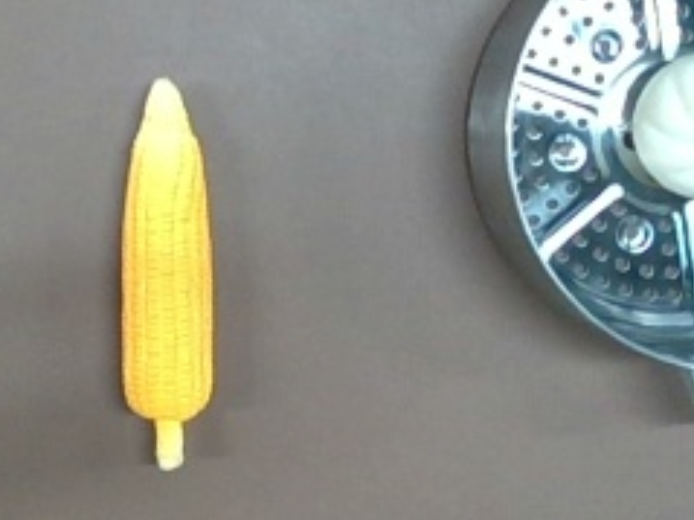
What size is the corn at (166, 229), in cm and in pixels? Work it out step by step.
Physical size: about 21.3 cm
Opposite edges: (166, 79), (166, 469)
Apparent size = 469 - 79 = 390 px
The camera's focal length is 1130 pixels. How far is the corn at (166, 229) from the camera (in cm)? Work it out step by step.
Distance from the camera = focal length * physical size / apparent size = 1130 * 21.3 / 390 = 61.7 cm
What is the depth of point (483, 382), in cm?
64.1
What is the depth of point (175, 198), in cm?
58.9
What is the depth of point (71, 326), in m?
0.637
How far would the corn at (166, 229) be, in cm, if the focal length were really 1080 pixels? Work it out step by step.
Distance from the camera = focal length * physical size / apparent size = 1080 * 21.3 / 390 = 59.0 cm
